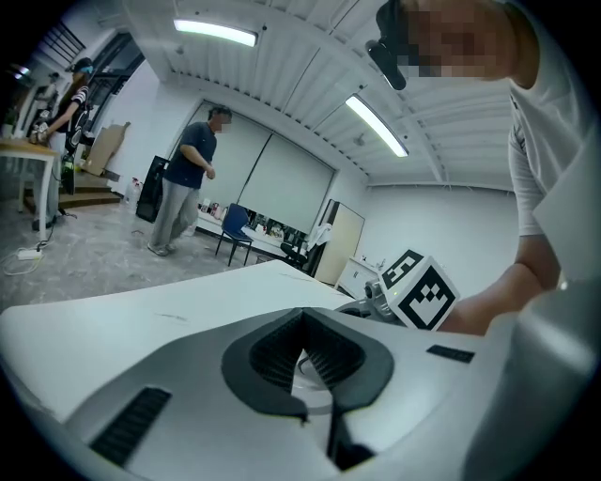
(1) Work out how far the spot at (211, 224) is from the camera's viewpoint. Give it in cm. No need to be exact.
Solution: That's 263 centimetres.
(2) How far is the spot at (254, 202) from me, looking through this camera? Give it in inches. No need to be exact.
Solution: I'd estimate 121 inches.
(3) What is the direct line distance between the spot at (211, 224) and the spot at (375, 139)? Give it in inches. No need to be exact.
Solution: I'd say 143 inches.
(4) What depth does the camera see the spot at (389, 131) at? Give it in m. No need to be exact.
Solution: Depth: 1.45 metres.
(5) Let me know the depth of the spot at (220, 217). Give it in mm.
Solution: Roughly 2681 millimetres from the viewpoint.
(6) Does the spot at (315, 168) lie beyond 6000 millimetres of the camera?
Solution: No.
